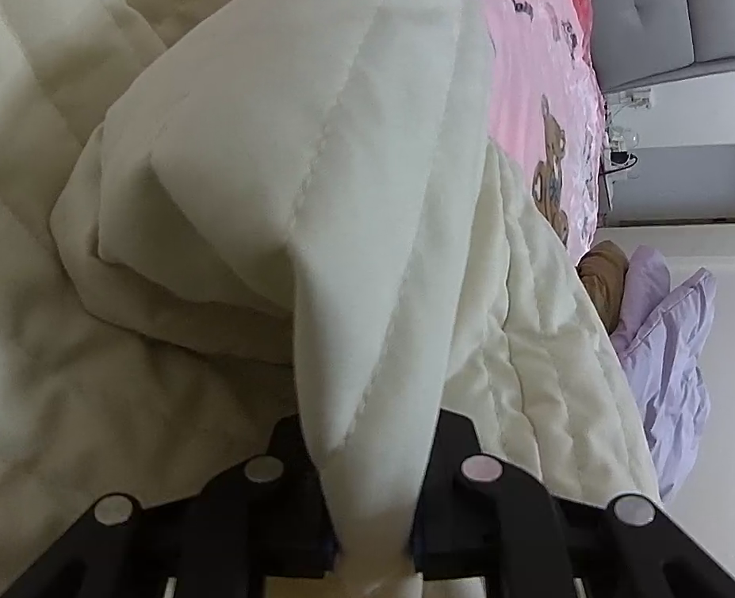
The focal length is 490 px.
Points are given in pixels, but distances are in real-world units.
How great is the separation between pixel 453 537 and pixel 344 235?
5.1 cm

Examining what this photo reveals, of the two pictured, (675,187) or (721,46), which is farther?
(675,187)

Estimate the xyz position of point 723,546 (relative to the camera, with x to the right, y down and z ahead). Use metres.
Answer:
(1.525, 1.122, 1.487)

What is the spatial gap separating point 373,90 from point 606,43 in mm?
1666

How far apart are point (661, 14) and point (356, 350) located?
1736 mm

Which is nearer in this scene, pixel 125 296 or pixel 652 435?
pixel 125 296

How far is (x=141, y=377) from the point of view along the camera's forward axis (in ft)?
0.35

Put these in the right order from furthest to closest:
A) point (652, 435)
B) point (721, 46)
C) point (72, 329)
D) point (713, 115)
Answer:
point (713, 115), point (721, 46), point (652, 435), point (72, 329)

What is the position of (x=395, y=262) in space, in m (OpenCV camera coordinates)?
(0.005, -0.006, 0.079)

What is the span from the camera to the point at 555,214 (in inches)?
25.52

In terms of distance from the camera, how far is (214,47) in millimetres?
84

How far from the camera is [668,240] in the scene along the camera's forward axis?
95.30 inches

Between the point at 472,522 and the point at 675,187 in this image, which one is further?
the point at 675,187

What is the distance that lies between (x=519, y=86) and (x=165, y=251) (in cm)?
53.7

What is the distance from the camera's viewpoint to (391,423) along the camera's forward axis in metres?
0.08

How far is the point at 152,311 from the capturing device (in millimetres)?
105

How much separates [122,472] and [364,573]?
0.06 m

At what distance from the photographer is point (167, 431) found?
0.356ft

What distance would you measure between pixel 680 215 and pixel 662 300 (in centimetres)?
280.7

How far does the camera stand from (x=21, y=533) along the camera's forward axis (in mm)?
77

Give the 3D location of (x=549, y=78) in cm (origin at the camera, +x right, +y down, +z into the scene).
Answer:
(28.6, -34.2, 66.5)

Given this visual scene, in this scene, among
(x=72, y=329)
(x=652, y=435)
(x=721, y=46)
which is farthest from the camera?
(x=721, y=46)

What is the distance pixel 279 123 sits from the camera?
0.237ft
